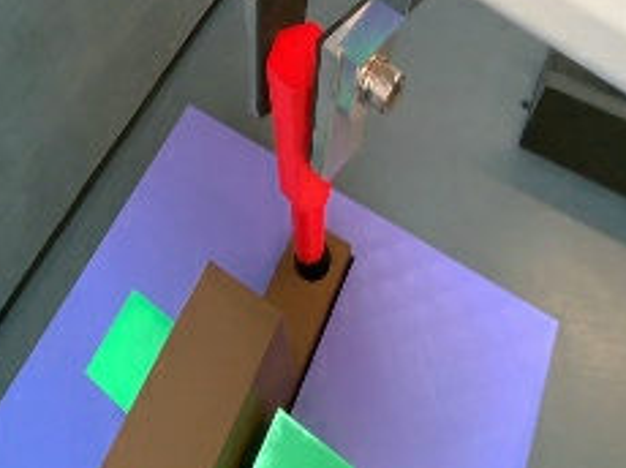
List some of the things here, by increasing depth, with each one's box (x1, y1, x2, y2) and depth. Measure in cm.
green block: [84, 291, 174, 414], 16.8 cm
brown block: [264, 231, 351, 405], 21.2 cm

